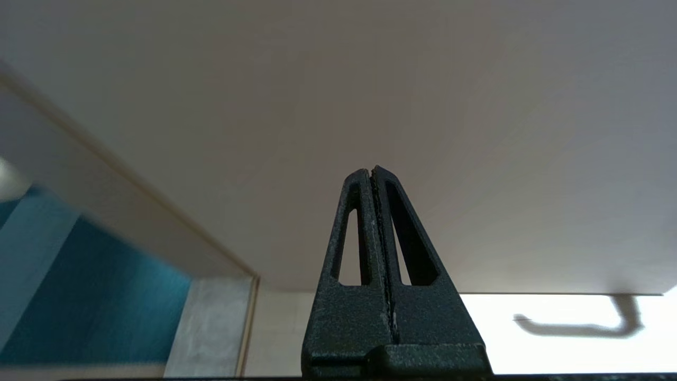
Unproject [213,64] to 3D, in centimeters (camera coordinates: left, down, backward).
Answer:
(13.7, -14.6, -38.4)

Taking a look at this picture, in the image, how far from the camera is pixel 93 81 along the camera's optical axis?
428 mm

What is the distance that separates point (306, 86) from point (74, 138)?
406 mm

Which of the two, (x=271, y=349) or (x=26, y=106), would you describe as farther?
(x=271, y=349)

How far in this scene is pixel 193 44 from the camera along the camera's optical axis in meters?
0.367

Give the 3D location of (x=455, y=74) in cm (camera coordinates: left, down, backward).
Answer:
(-12.5, -12.6, -35.8)

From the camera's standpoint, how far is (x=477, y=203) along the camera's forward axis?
21.14 inches

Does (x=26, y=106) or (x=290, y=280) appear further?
(x=290, y=280)

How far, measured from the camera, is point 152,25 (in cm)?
35.3

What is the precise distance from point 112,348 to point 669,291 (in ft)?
4.920

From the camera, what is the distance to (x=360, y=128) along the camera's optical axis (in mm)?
437

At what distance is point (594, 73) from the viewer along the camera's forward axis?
1.106 ft

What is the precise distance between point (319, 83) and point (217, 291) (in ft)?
2.789

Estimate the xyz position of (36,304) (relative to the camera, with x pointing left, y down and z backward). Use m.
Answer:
(1.128, 0.412, -1.288)

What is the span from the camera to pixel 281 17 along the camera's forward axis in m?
0.330

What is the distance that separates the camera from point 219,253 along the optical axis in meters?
0.878

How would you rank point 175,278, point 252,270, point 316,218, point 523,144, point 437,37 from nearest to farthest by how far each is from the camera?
point 437,37
point 523,144
point 316,218
point 252,270
point 175,278

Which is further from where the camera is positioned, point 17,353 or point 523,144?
point 17,353

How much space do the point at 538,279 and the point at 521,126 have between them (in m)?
0.481

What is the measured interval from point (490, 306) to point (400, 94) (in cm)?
65.1

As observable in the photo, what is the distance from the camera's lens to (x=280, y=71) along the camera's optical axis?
38.1cm

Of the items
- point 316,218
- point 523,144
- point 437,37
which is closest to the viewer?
point 437,37

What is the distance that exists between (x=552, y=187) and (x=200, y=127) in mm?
503
